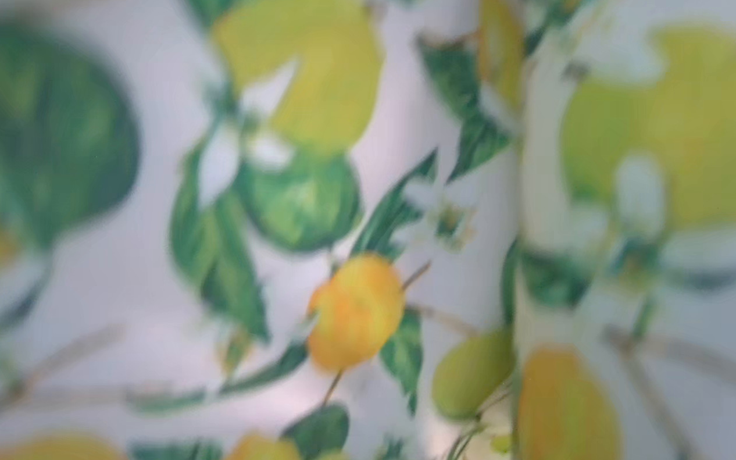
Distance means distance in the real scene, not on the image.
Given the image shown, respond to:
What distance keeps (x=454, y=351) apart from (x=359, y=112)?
0.06 meters

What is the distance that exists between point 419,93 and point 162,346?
0.195ft

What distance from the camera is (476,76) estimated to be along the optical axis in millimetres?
74

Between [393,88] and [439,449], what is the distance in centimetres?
8.4

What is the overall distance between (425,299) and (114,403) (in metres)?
0.06

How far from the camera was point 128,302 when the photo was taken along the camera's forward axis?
0.06 m

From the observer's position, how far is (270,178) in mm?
65

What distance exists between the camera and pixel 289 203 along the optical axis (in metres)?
0.07

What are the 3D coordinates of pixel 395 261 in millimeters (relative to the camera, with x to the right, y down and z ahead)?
(6, 7, 82)

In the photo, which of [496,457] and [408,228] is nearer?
[408,228]

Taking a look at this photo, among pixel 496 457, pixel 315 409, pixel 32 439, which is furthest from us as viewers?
pixel 496 457

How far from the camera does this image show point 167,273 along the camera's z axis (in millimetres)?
64

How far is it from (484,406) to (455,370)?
0.01 metres

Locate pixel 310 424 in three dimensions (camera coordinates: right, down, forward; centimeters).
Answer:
(-1.2, 3.9, 8.1)

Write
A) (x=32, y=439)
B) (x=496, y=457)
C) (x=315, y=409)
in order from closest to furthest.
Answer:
(x=32, y=439) < (x=315, y=409) < (x=496, y=457)

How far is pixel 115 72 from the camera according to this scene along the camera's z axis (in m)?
0.06

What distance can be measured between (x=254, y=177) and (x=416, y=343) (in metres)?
0.05

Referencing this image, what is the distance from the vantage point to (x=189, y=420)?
0.226 ft

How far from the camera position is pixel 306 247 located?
0.07m

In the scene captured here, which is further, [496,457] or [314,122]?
[496,457]

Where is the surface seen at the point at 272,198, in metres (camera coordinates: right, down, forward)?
(-0.016, -0.005, 0.066)

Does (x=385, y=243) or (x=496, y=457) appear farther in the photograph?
(x=496, y=457)

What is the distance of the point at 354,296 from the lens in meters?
0.08
